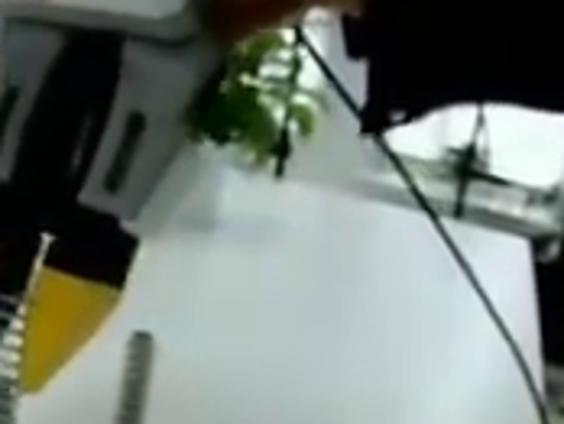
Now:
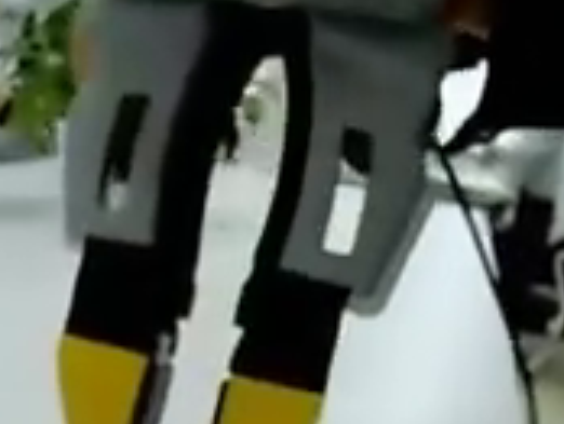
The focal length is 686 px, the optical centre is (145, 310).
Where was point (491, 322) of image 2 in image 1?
[523, 340]
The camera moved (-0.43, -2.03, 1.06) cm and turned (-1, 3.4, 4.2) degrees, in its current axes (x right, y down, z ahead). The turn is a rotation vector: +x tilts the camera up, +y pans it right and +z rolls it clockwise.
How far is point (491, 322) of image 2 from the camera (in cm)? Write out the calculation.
Match in image 1: (523, 340)
Lens distortion: too large to triangulate
Estimated depth: about 67.3 cm
